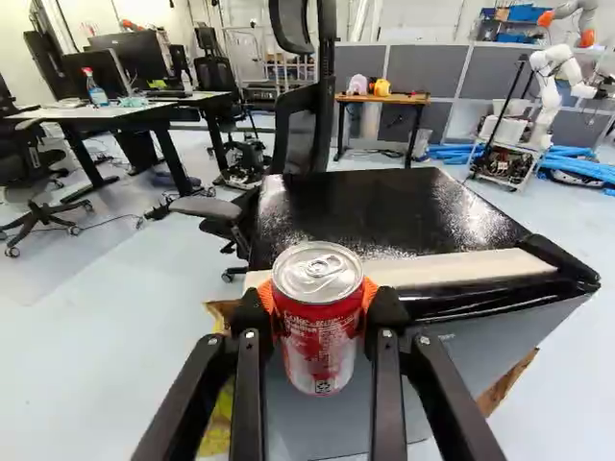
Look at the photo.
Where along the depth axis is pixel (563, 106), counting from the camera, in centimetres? 250 cm
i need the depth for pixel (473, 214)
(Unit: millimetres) 427 mm
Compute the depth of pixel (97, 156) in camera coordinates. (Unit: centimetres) 295 cm
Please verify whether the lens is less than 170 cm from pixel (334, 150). no
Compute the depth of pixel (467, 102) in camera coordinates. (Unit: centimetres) 268 cm
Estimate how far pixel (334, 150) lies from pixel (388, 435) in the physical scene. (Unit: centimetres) 354 cm
